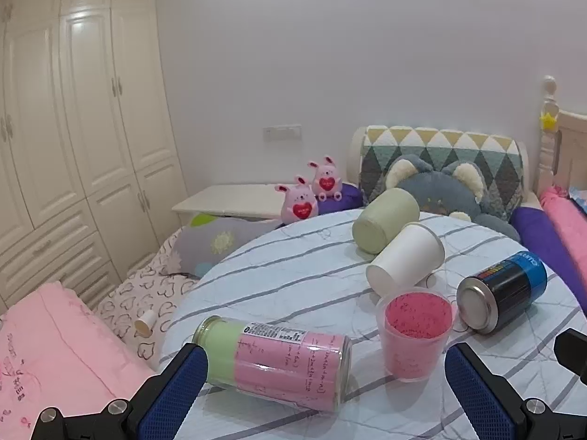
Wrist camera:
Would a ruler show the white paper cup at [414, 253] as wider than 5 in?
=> nope
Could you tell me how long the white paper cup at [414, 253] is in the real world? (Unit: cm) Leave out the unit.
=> 10.4
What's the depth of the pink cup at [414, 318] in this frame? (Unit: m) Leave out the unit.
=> 0.245
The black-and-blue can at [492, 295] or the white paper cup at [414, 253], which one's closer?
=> black-and-blue can
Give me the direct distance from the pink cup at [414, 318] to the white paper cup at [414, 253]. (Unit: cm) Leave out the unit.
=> 11.0
